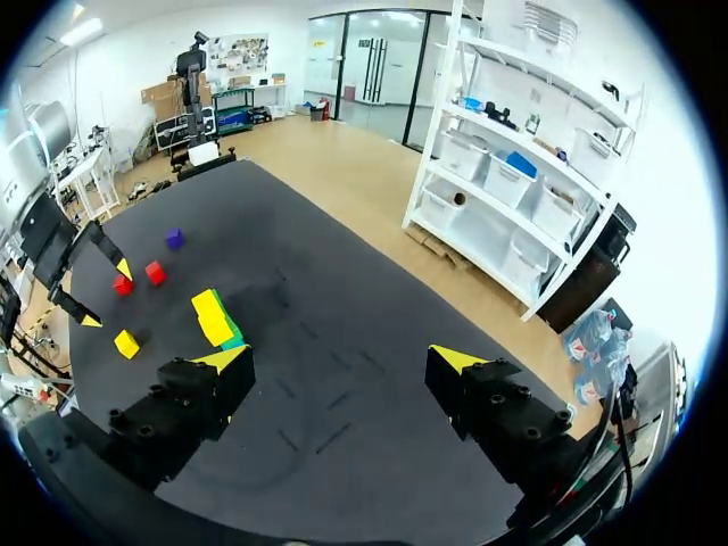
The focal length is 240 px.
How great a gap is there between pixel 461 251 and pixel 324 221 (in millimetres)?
1211

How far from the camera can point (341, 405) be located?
0.276m

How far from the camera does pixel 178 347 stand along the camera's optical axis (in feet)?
0.943

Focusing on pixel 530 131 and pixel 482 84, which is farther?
pixel 482 84

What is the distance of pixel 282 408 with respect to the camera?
262 mm

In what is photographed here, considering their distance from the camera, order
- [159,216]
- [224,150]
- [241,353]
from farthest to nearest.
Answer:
[224,150] → [159,216] → [241,353]

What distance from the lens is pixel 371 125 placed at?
3.359m

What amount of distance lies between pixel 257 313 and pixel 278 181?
1.377 ft

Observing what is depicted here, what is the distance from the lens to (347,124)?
354.2 cm

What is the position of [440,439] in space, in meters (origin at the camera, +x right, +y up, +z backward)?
(0.126, -0.239, -0.247)

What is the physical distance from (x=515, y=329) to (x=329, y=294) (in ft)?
4.595

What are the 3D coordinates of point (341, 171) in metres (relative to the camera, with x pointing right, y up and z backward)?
(-0.065, 0.941, -2.292)

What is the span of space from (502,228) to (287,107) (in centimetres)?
406.6

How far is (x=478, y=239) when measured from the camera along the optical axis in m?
1.494

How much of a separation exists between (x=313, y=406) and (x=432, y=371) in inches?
9.06

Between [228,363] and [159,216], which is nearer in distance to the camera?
[228,363]

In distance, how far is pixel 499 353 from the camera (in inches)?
13.55

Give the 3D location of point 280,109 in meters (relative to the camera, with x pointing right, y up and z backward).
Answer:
(-1.194, 2.733, -3.477)

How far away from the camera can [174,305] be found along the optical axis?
33.5cm

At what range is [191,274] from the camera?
15.13 inches

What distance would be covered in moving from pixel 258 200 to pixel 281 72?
4.138m

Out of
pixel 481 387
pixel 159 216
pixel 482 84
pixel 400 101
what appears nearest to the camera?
pixel 481 387

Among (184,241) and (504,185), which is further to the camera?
(504,185)
